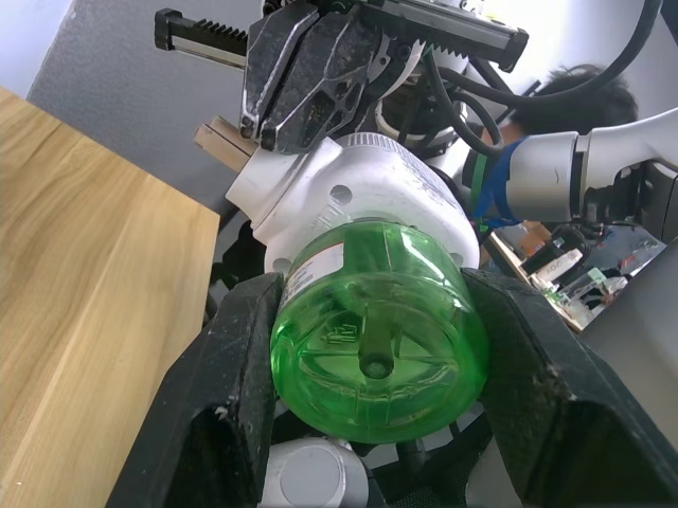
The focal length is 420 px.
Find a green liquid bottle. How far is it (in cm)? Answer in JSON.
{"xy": [379, 341], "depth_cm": 7.7}
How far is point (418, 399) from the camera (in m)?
0.082
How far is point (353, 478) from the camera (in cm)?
37.5
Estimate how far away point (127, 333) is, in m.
0.343
